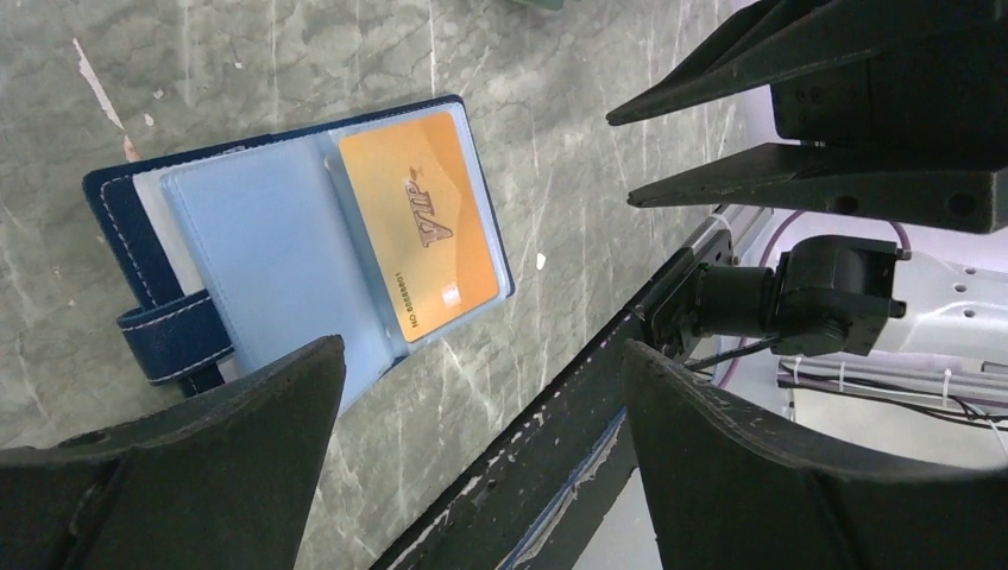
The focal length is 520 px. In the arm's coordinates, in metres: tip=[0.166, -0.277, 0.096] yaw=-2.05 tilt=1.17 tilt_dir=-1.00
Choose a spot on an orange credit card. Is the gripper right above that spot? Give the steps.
Orange credit card: pixel (404, 159)
Spot straight below the gripper: (325, 335)
Offset right in the picture ≈ 0.019 m
Offset up in the picture ≈ 0.071 m
Picture right, in the arm's axes = (cos(yaw), sin(yaw)) = (cos(-2.05), sin(-2.05)) = (-0.461, -0.887)
Picture up, in the arm's axes = (-sin(yaw), cos(yaw)) = (0.887, -0.461)
Move = offset right × picture right + offset up × picture up = 0.019 × (-0.461, -0.887) + 0.071 × (0.887, -0.461) = (0.054, -0.050) m
New position = tip + move = (0.166, -0.277) + (0.054, -0.050) = (0.220, -0.327) m
Length of the move = √(0.054² + (-0.050)²) = 0.074 m
Lined up (within 0.02 m)? 0.074 ≥ 0.02, so no
